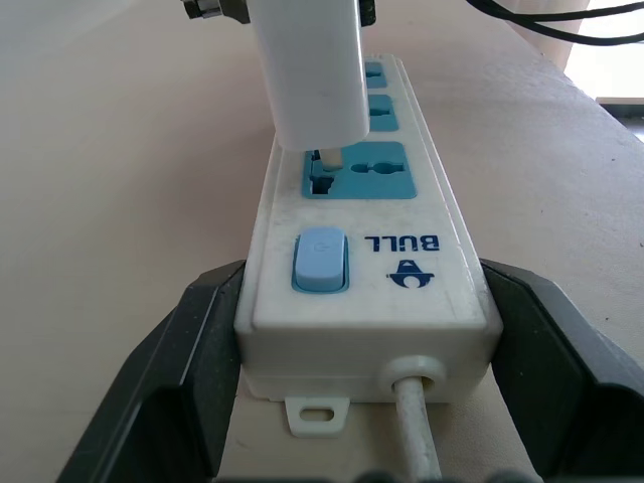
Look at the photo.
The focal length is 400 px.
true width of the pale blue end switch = 12 millimetres.
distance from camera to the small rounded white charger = 84 millimetres.
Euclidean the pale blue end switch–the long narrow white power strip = 13 millimetres.
